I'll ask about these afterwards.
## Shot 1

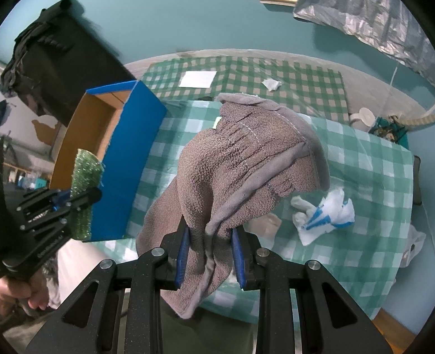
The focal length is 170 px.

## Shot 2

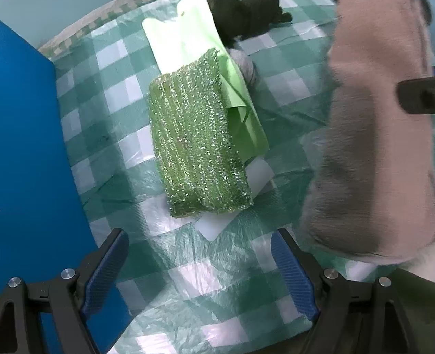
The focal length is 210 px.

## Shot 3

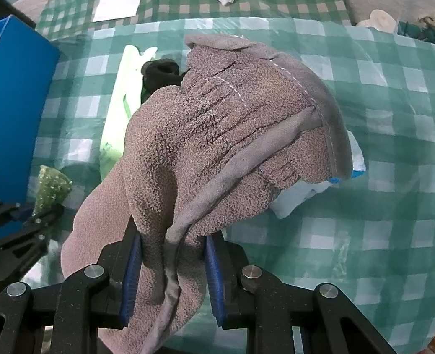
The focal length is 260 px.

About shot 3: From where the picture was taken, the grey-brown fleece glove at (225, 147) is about 91 mm away.
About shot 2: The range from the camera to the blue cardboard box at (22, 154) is 110 mm.
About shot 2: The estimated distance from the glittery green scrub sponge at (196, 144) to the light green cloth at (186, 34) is 101 mm.
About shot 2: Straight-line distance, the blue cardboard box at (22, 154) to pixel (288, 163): 214 mm.
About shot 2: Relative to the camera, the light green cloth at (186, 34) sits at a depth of 145 mm.
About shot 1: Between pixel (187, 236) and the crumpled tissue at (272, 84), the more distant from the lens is the crumpled tissue at (272, 84).
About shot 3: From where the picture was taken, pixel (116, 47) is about 291 mm away.
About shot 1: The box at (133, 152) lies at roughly 296 mm from the camera.
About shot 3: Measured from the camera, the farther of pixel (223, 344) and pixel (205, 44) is pixel (223, 344).
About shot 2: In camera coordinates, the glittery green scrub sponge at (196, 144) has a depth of 130 mm.
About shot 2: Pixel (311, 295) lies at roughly 65 mm from the camera.
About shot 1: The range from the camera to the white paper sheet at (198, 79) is 790 mm.
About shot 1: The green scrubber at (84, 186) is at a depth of 150 mm.
